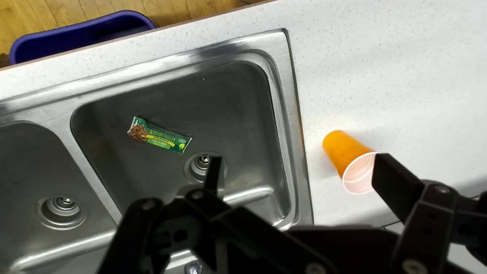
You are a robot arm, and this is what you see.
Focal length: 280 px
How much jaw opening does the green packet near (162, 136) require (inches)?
That'd be about 1.9 in.

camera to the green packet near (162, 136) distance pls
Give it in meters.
The camera is 0.645 m from the green packet near (162, 136).

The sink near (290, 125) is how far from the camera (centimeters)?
Roughly 55.4 cm.

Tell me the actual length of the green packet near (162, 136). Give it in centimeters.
Roughly 13.4 cm.

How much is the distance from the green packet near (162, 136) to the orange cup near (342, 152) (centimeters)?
My estimate is 39.7 cm.

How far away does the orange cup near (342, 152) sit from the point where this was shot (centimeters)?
About 52.9 cm from the camera.

